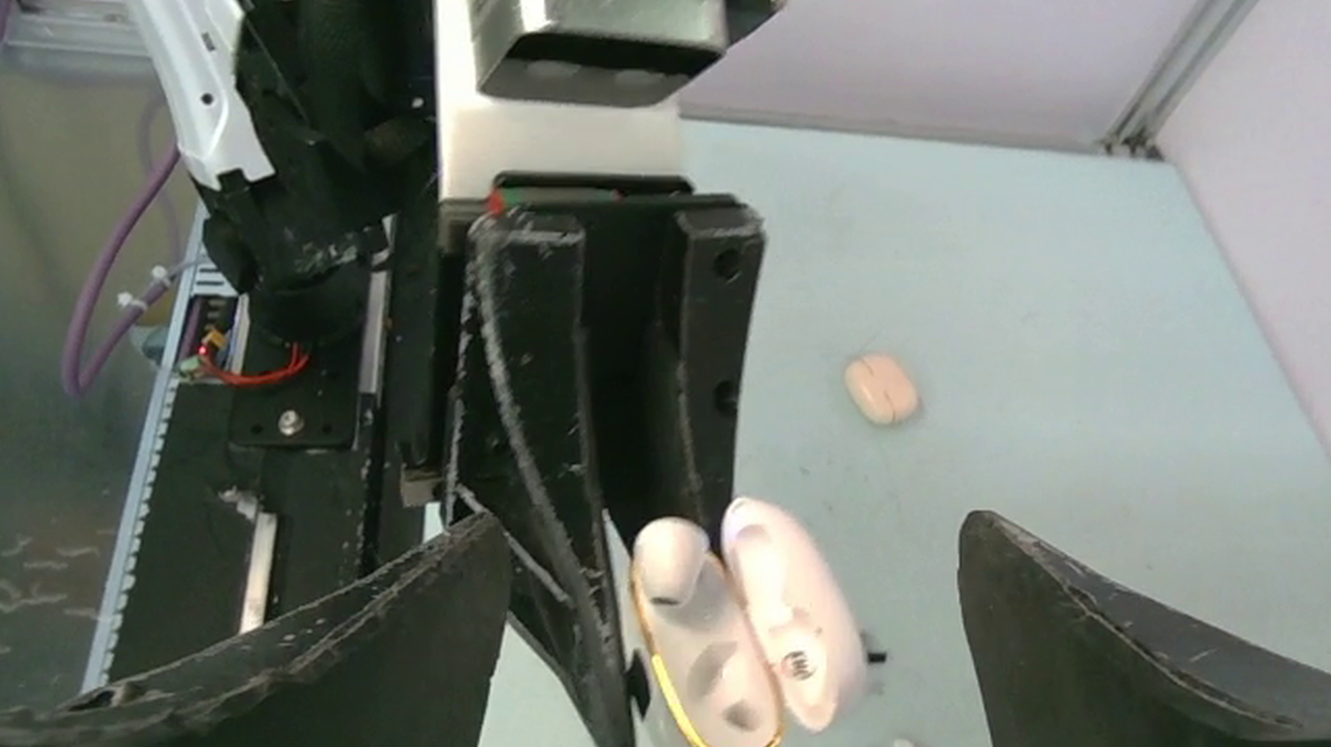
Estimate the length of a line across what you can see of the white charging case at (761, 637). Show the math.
Physical span ≈ 4.4 cm
Endpoints: (643, 667), (853, 614)
Apparent span = sqrt((853 - 643)^2 + (667 - 614)^2) = 217 px
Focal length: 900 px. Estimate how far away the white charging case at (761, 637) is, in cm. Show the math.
Distance from the camera = focal length * physical span / apparent span = 900 * 4.4 / 217 = 18.2 cm
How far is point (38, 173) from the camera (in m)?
0.61
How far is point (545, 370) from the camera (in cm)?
19.5
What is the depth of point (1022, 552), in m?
0.12
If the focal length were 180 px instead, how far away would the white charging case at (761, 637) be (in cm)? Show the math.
Distance from the camera = focal length * physical span / apparent span = 180 * 4.4 / 217 = 3.6 cm
